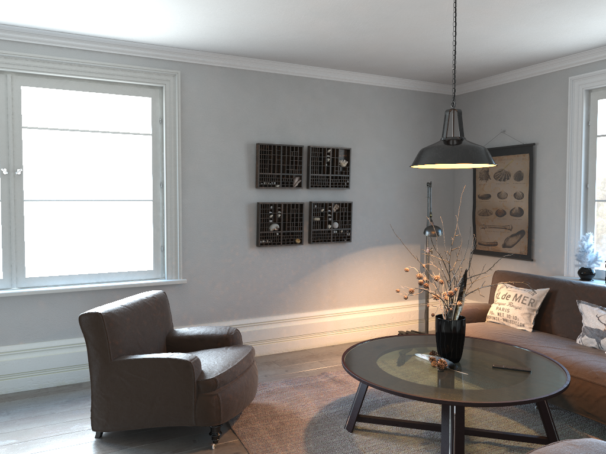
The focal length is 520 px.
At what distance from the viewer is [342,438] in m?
3.19

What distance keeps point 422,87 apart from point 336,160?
137 cm

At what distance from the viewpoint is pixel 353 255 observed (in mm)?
5406

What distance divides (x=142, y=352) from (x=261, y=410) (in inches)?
35.2

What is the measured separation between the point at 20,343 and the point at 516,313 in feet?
12.8

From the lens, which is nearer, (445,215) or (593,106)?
(593,106)

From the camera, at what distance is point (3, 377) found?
3.95 meters

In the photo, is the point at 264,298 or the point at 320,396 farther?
the point at 264,298

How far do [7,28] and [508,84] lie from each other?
177 inches

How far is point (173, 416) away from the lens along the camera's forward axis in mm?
3049

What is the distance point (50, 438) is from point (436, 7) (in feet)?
12.1

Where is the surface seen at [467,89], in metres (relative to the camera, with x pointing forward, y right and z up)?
(5.76, 1.81, 1.47)

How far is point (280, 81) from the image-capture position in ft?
16.2

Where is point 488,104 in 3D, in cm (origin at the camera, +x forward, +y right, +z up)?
(555, 196, 126)

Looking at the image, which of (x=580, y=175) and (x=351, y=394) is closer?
(x=351, y=394)

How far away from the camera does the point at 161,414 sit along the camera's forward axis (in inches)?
121

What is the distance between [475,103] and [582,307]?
107 inches

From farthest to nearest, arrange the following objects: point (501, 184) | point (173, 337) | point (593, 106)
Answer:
point (501, 184) > point (593, 106) > point (173, 337)

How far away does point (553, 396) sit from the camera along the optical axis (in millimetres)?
2637

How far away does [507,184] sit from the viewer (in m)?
5.29

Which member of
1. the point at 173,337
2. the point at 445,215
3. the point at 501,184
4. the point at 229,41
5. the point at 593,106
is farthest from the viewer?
the point at 445,215

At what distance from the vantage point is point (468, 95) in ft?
19.0

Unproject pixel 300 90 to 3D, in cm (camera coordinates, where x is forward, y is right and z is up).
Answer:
(505, -2, 128)
